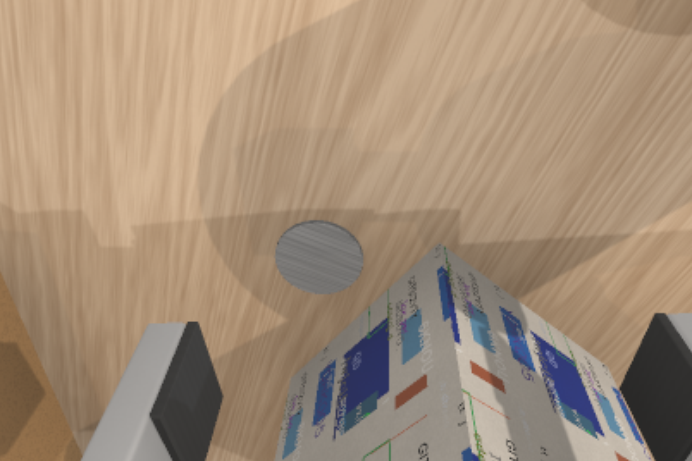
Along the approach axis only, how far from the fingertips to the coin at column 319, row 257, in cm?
4.5 cm
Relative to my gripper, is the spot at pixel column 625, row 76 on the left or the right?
right
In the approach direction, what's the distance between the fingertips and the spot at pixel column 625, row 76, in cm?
4.6 cm
